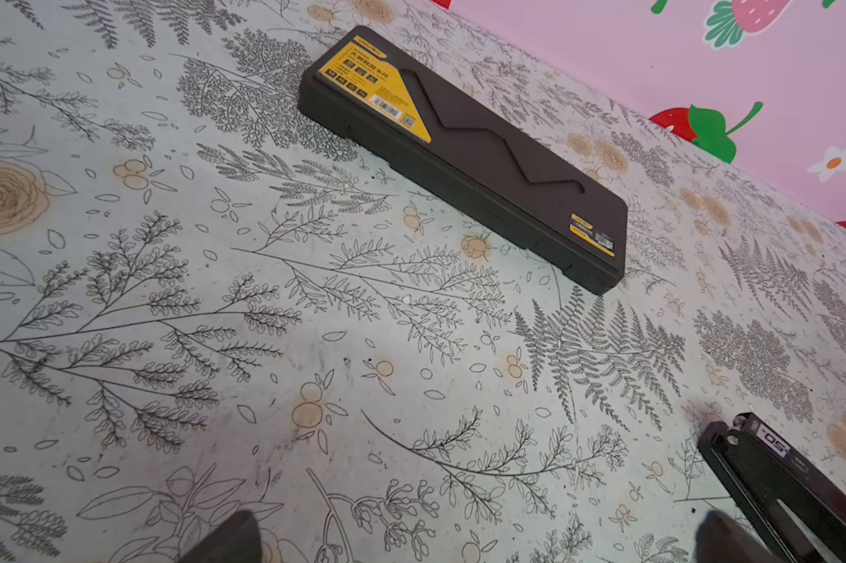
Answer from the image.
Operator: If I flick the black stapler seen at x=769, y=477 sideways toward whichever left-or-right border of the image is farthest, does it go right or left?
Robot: left
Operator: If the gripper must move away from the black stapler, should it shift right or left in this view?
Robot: left
